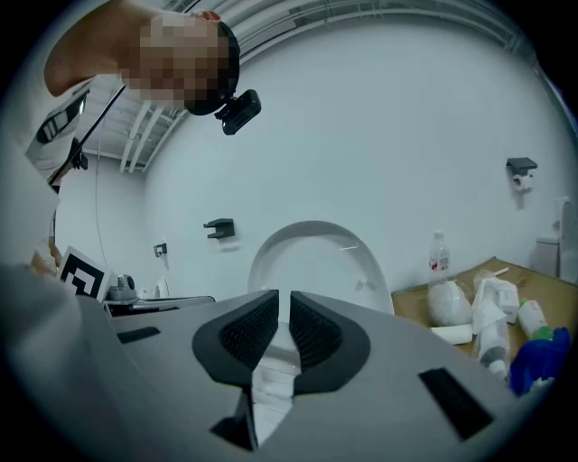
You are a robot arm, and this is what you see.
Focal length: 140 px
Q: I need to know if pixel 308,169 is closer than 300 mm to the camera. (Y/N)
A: N
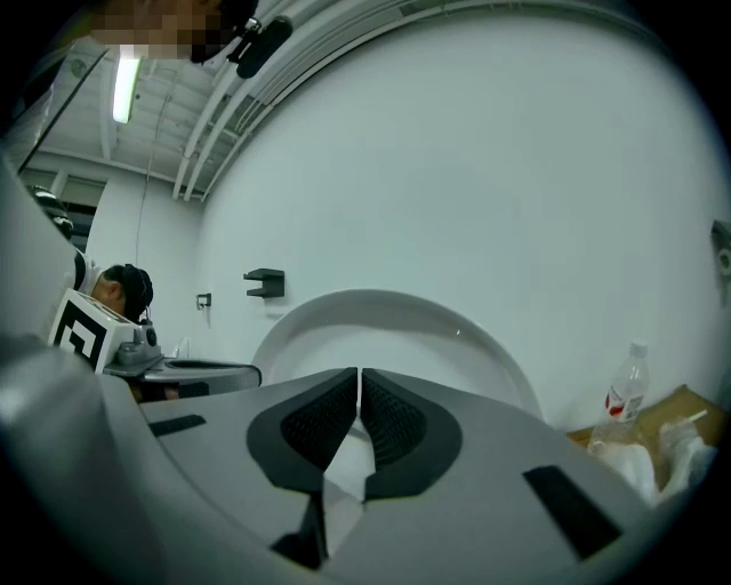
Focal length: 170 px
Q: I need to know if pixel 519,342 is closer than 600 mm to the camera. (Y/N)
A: Y
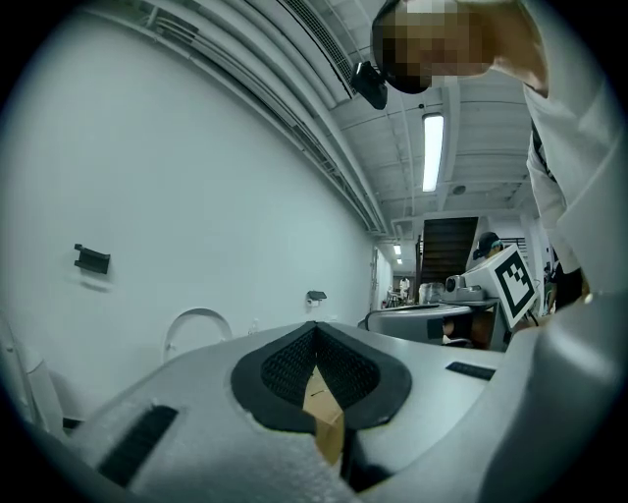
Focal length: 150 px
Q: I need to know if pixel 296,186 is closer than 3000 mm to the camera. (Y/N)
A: Y
